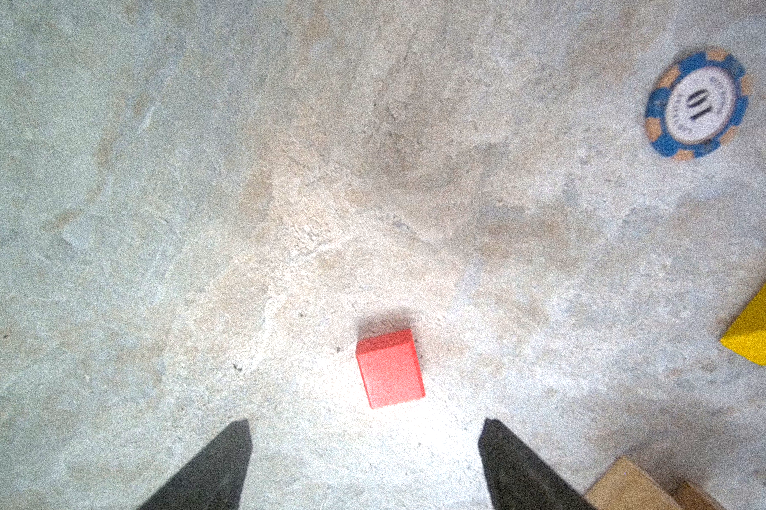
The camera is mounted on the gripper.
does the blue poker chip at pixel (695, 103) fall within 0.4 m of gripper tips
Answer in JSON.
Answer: {"value": true}
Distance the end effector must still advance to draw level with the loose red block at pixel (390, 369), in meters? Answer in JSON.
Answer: {"value_m": 0.045}
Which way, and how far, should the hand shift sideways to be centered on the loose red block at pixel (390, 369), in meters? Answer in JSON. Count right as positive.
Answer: {"right_m": 0.014}
